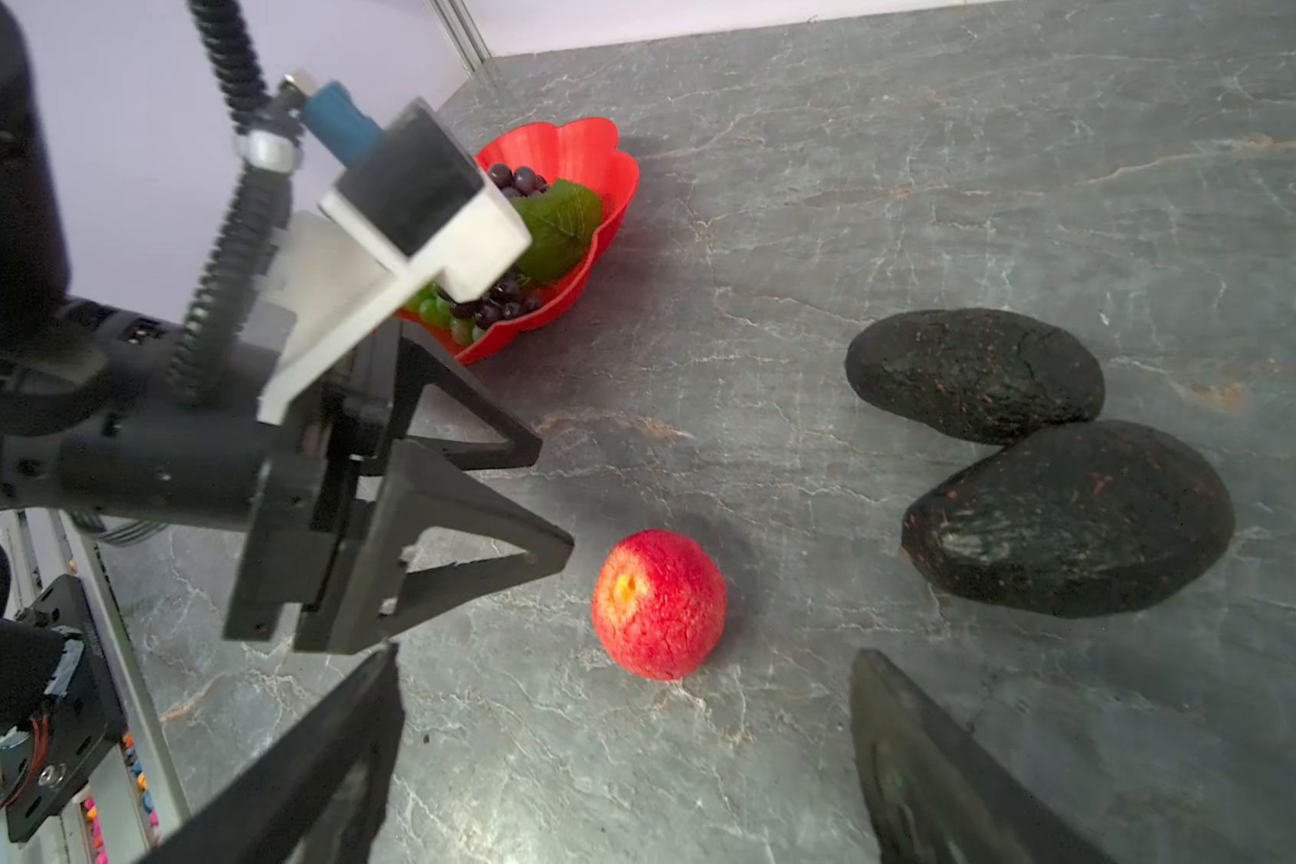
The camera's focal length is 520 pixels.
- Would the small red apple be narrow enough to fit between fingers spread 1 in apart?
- nope
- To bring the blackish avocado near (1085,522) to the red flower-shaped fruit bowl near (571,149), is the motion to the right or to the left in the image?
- left
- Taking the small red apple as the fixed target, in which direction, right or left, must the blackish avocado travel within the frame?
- left
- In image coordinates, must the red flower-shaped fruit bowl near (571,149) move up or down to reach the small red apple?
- down
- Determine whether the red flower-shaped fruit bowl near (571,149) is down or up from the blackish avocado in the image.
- up
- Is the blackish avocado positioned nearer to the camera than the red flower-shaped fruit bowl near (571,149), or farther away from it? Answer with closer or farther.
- closer
